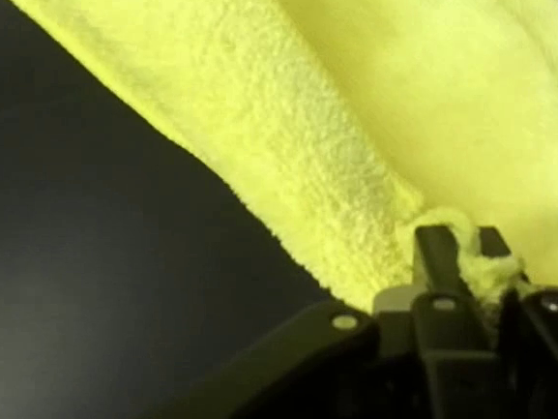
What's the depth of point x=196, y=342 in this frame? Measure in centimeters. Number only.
27.5

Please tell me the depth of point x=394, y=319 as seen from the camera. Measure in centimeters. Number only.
12.6

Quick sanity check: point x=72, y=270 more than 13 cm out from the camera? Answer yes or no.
yes

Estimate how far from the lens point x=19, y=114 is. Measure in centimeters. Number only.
25.8

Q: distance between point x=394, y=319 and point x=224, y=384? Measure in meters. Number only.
0.035

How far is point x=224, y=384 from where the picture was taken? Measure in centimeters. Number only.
10.7

